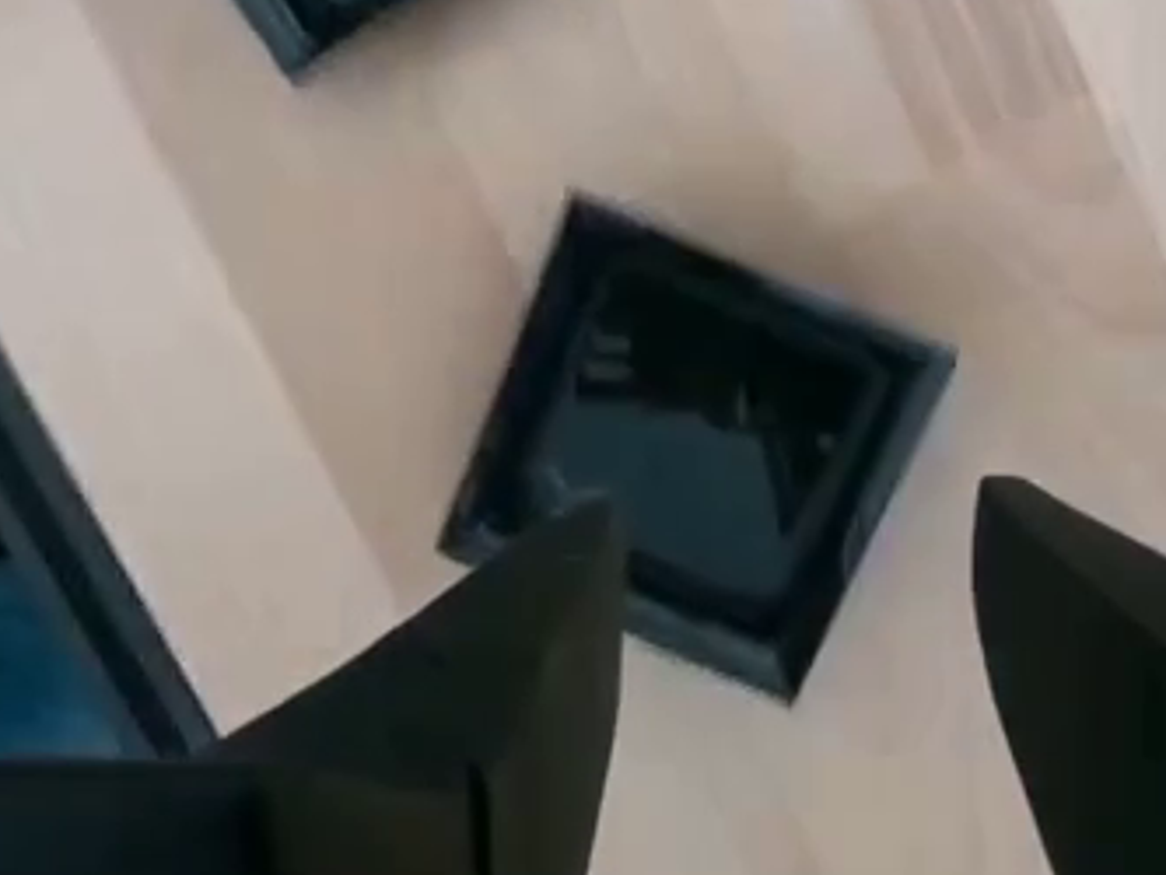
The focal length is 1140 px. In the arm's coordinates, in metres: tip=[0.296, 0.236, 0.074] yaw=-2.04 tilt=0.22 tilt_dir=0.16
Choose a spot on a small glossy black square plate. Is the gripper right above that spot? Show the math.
Small glossy black square plate: at (702, 439)
Going straight down, the gripper lands at: (808, 372)
Gap right in the image ≈ -0.016 m
Gap up in the image ≈ -0.010 m
Image right, in the arm's axes = (cos(yaw), sin(yaw)) = (cos(-2.04), sin(-2.04)) = (-0.452, -0.892)
Image up, in the arm's axes = (-sin(yaw), cos(yaw)) = (0.892, -0.452)
Move = gap right × image right + gap up × image up = -0.016 × (-0.452, -0.892) + (-0.010) × (0.892, -0.452) = (-0.002, 0.019) m
New position = tip + move = (0.296, 0.236) + (-0.002, 0.019) = (0.294, 0.255) m
Distance to move = √((-0.002)² + 0.019²) = 0.019 m
Lined up (within 0.02 m)? 0.019 < 0.02, so yes
